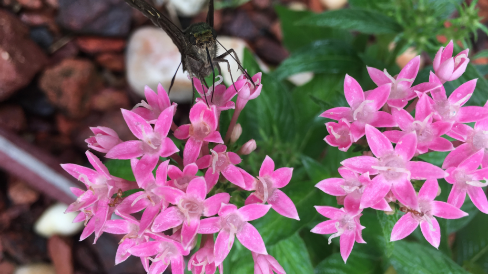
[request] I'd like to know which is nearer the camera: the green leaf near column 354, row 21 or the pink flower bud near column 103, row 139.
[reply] the pink flower bud
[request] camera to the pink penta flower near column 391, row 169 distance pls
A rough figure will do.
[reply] around 0.08 meters
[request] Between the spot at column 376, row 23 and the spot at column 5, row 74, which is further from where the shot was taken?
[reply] the spot at column 5, row 74
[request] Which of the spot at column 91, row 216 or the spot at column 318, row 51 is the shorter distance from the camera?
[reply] the spot at column 91, row 216
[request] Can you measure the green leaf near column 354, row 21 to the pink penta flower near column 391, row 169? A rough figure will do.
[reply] around 0.05 meters
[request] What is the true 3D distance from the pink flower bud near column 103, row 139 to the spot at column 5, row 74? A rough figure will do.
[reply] around 0.10 meters
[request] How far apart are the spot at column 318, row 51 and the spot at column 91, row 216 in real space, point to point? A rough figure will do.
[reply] around 0.09 meters
